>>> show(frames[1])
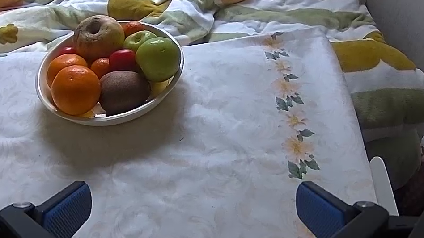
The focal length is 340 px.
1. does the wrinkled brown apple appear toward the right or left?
left
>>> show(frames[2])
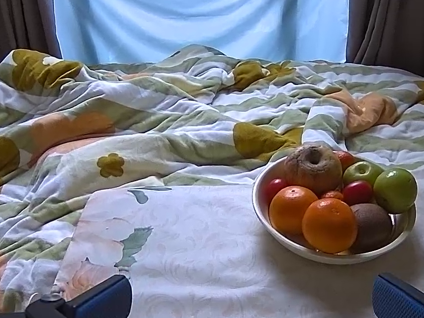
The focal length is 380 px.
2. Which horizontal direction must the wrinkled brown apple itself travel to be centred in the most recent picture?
left
